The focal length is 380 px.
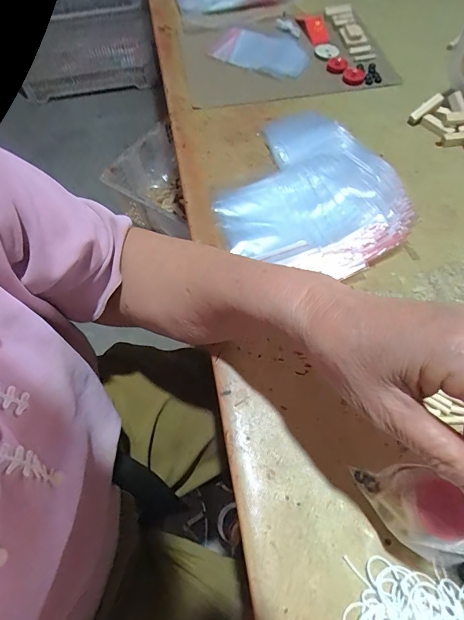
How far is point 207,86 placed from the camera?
505 millimetres

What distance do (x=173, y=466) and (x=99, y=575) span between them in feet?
0.439

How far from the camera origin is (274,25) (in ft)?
1.830

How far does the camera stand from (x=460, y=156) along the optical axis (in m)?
0.458

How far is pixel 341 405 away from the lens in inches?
12.05

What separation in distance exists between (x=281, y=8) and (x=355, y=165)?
31.7 centimetres

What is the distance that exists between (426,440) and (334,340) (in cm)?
6.0

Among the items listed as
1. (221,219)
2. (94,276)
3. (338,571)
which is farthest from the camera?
(221,219)

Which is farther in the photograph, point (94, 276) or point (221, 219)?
point (221, 219)

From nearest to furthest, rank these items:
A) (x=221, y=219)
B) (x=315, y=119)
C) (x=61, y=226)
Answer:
(x=61, y=226) < (x=221, y=219) < (x=315, y=119)

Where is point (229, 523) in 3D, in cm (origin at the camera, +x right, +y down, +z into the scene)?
(-0.4, 40.4, 72.0)

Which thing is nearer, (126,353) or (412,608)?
(412,608)

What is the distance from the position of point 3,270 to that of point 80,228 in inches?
2.67

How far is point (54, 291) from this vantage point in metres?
0.318

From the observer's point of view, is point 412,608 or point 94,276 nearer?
point 412,608

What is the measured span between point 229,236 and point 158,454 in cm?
27.5

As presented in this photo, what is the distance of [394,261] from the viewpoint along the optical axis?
1.257ft

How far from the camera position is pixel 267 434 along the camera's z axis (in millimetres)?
292

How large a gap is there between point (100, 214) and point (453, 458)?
303 mm

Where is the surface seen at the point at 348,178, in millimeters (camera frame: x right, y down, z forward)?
(125, -141, 410)

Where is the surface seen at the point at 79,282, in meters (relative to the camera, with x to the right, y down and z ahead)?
(-0.130, -0.023, 0.323)

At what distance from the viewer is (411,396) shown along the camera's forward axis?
0.177m

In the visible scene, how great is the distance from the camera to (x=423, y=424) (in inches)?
6.88
